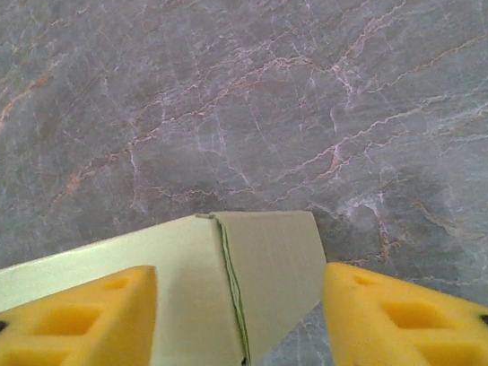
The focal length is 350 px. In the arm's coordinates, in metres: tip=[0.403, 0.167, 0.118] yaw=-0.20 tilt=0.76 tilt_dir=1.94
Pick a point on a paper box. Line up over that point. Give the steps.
Paper box: pixel (240, 274)
Going straight down, the gripper lands at: (248, 276)
Gap right in the picture: about -0.002 m
Gap up in the picture: about 0.001 m
Picture right, in the arm's axes = (cos(yaw), sin(yaw)) = (cos(-0.20), sin(-0.20)) = (0.980, -0.199)
Picture up, in the arm's axes = (-sin(yaw), cos(yaw)) = (0.199, 0.980)
Move = gap right * picture right + gap up * picture up = -0.002 * (0.980, -0.199) + 0.001 * (0.199, 0.980) = (-0.002, 0.001) m
Target = tip + move = (0.403, 0.167) + (-0.002, 0.001) = (0.401, 0.168) m
Length of the move = sqrt((-0.002)^2 + 0.001^2) = 0.002 m
Lined up already (within 0.02 m)? 0.002 < 0.02, so yes
